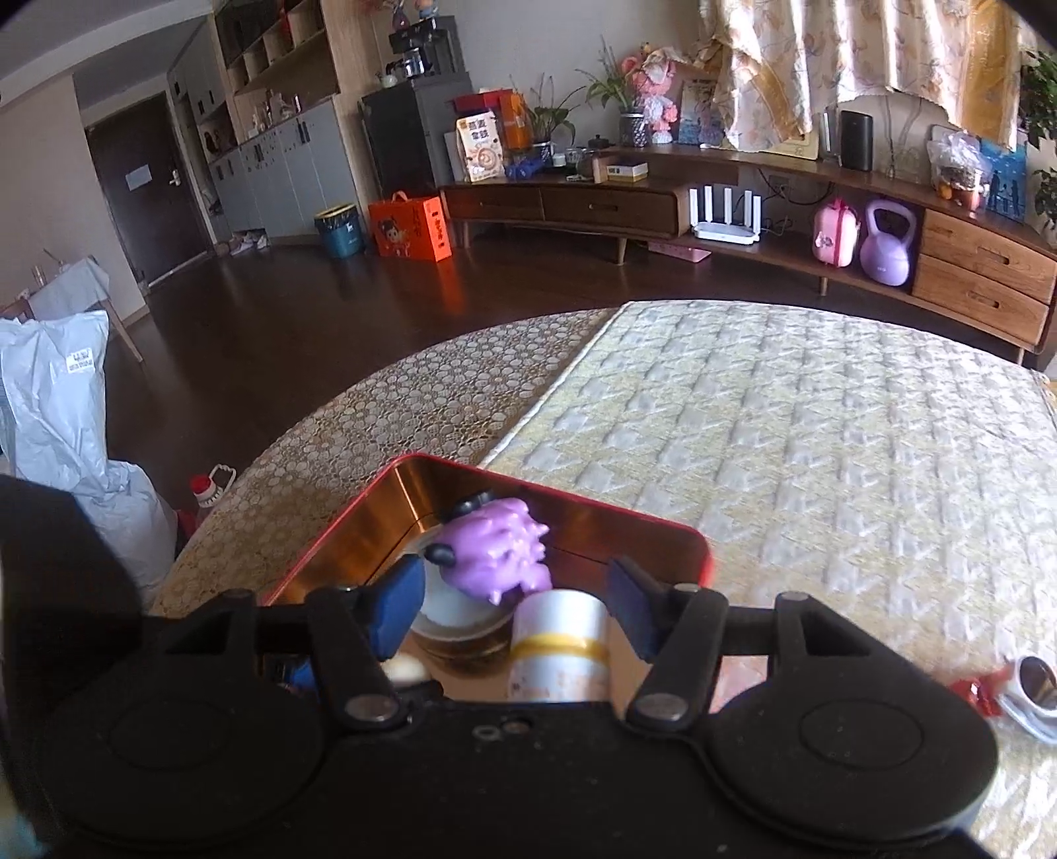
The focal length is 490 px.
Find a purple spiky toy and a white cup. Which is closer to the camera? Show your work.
Purple spiky toy: at (489, 550), depth ≈ 20.7 cm
White cup: at (559, 651), depth ≈ 18.5 cm
Comparison: 18.5 < 20.7
Closer to the camera: white cup
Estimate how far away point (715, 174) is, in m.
1.41
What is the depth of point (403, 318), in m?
1.76
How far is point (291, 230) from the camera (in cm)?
310.6
